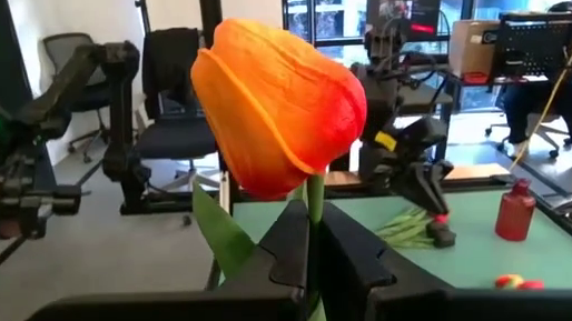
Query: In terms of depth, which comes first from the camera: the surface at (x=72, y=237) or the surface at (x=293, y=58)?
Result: The surface at (x=293, y=58)
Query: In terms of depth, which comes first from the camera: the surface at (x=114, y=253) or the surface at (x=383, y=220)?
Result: The surface at (x=383, y=220)
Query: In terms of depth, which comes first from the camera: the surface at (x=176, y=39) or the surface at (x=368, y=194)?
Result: The surface at (x=368, y=194)
